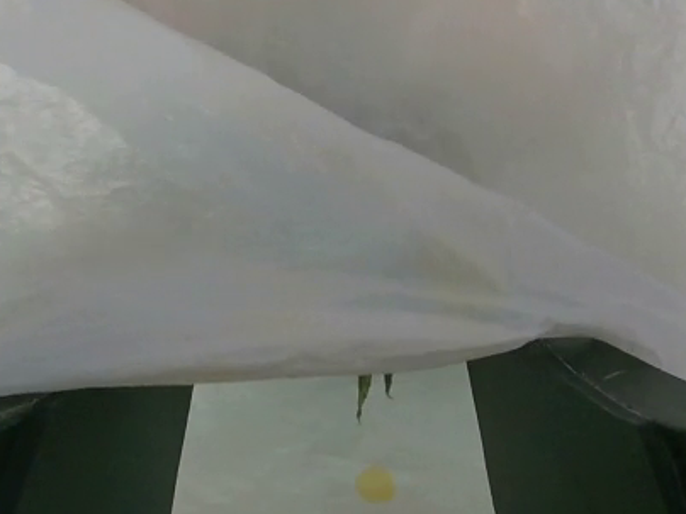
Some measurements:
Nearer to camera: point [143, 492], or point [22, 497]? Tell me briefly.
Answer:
Out of point [143, 492] and point [22, 497], closest to the camera is point [22, 497].
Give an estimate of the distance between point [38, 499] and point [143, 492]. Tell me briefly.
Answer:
The distance separating point [38, 499] and point [143, 492] is roughly 3.9 cm.
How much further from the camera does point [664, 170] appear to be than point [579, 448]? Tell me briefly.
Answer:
The front-to-back separation from point [579, 448] back to point [664, 170] is 11.3 cm.
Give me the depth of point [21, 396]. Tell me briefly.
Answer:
From the viewpoint of this photo, point [21, 396] is 7.9 cm away.
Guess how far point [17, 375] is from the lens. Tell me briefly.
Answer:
Point [17, 375] has a depth from the camera of 8.7 cm.
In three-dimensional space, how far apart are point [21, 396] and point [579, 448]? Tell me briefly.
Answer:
Between point [21, 396] and point [579, 448], the distance is 6.7 cm.
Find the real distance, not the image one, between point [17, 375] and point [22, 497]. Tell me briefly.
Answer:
The segment joining point [17, 375] and point [22, 497] has a length of 2.3 cm.
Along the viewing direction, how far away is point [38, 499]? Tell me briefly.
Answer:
From the lens, point [38, 499] is about 7.2 cm away.
